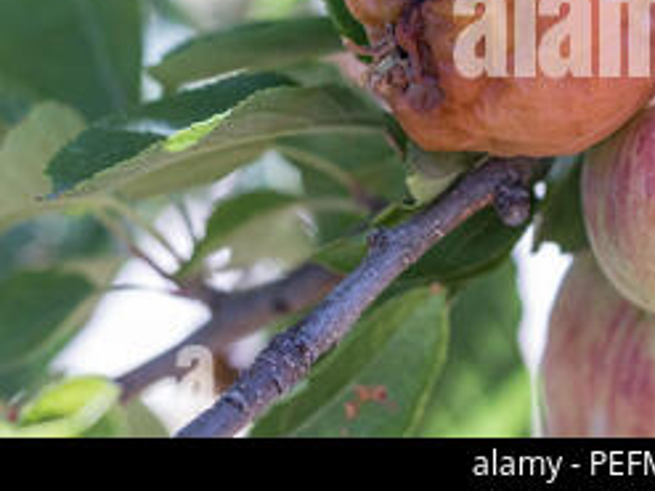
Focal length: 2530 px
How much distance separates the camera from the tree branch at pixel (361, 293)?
about 41.9 cm
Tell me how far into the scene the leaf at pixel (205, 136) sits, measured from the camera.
about 46.4 cm
